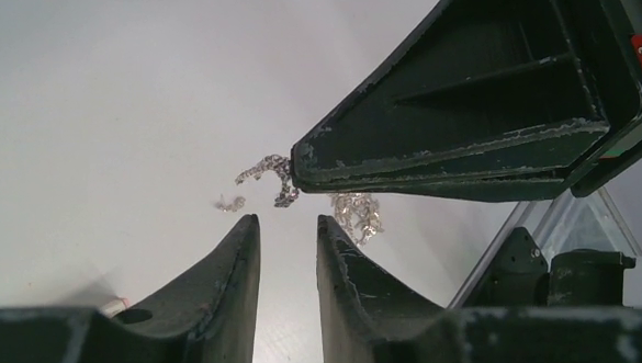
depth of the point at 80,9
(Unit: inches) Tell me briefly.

13.9 inches, roughly.

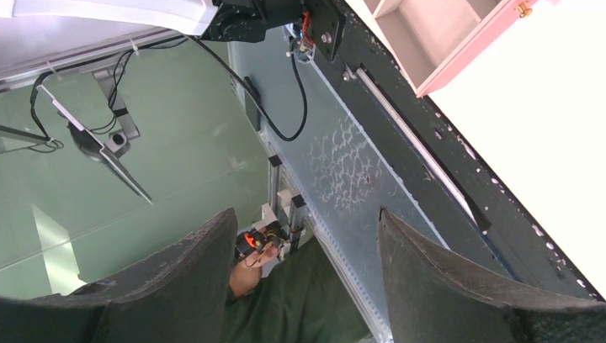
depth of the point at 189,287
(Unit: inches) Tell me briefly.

3.5 inches, roughly.

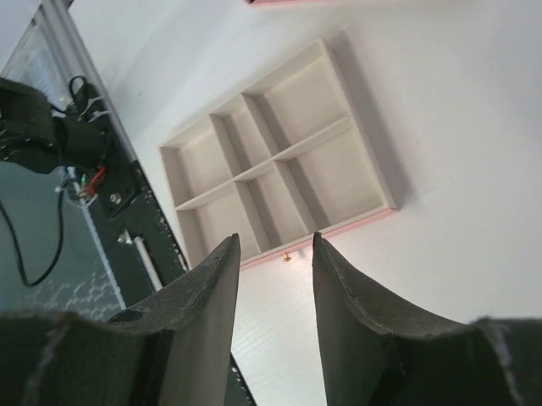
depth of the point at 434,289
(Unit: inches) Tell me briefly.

11.5 inches, roughly.

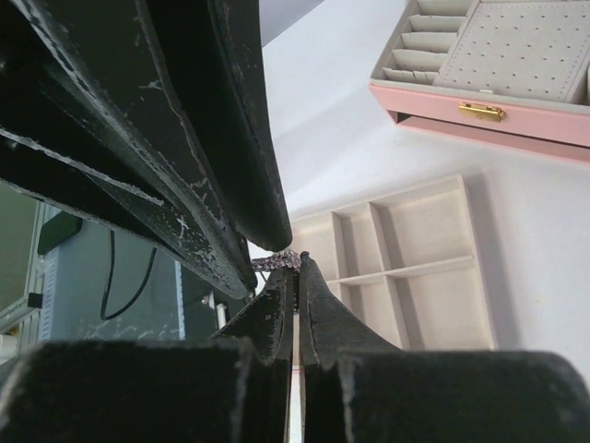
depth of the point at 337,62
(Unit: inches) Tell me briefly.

21.4 inches, roughly.

